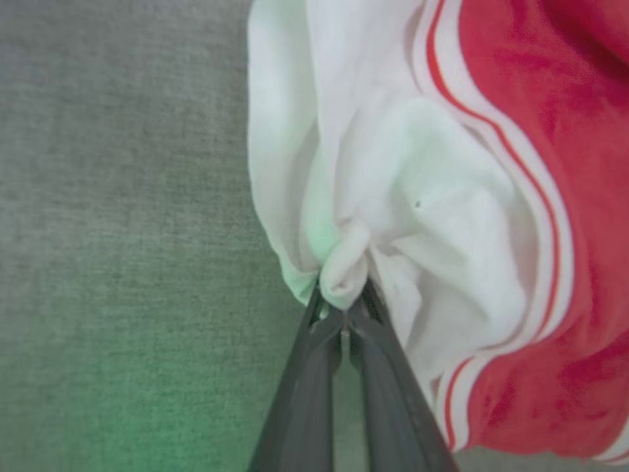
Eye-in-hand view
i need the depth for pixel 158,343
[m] 0.090
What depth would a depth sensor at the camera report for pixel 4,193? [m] 0.084
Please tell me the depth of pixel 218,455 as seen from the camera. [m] 0.095
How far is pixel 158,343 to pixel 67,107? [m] 0.066
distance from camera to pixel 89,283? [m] 0.087
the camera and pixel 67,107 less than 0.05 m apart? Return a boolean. false
